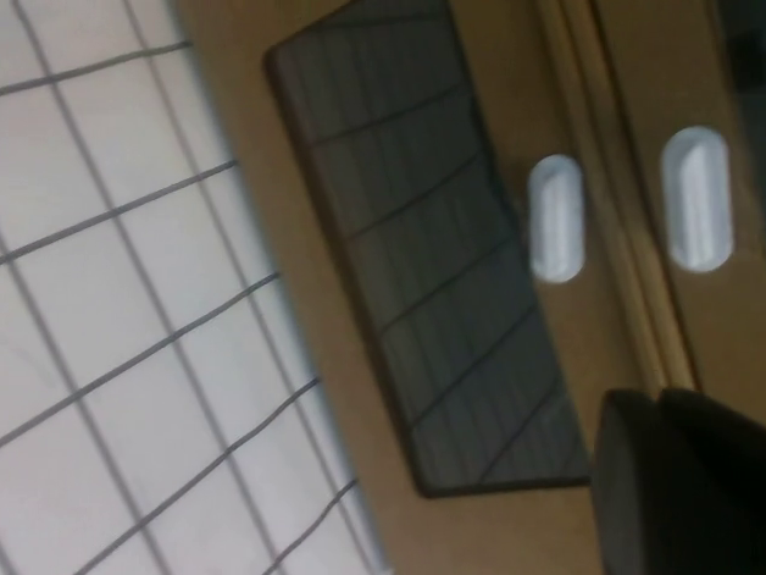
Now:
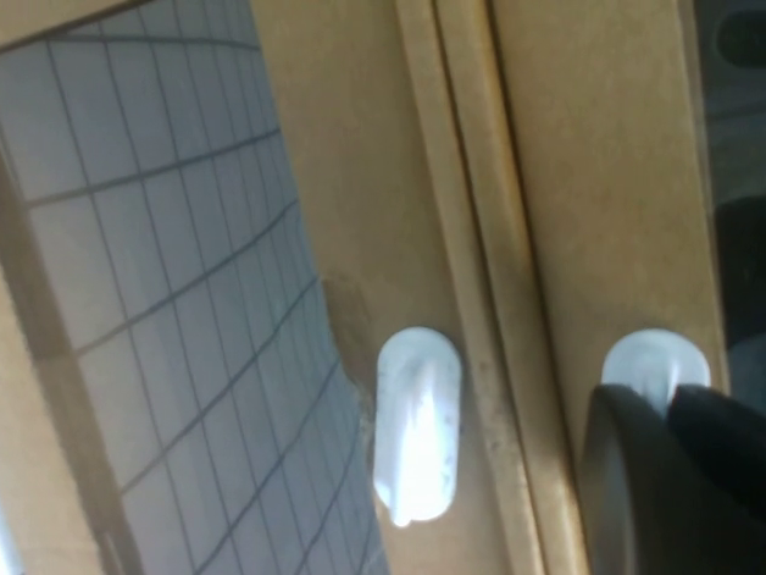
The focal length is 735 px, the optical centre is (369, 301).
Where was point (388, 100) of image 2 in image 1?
[515, 26]
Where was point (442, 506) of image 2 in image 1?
[577, 268]
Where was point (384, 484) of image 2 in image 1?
[538, 261]
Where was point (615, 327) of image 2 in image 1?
[663, 135]
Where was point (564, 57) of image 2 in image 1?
out of view
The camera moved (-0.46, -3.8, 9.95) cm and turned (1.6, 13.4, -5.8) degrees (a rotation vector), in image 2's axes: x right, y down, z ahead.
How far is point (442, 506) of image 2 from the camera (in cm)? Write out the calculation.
In image 1: (577, 268)
Lens distortion: small
With the camera's turn undone = (577, 268) rotated by (-1.6, -13.4, 5.8) degrees = (401, 301)
Parallax in y = 301 - 506 = -205 px
Pixels from centre = 301 - 301 = 0 px
Depth = (focal length × move down - pixels from centre × move ahead) / parallax = (735 × (-3.8) - 0 × 9.95) / (-205) = (-2793 - 0) / (-205) = -2793 / (-205) = 13.6 cm
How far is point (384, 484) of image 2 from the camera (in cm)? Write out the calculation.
In image 1: (538, 261)
Lens distortion: small
With the camera's turn undone = (538, 261) rotated by (-1.6, -13.4, 5.8) degrees = (365, 291)
Parallax in y = 291 - 484 = -193 px
Pixels from centre = 291 - 301 = -10 px
Depth = (focal length × move down - pixels from centre × move ahead) / parallax = (735 × (-3.8) - (-10) × 9.95) / (-193) = (-2793 - (-99.5)) / (-193) = -2693.5 / (-193) = 14.0 cm
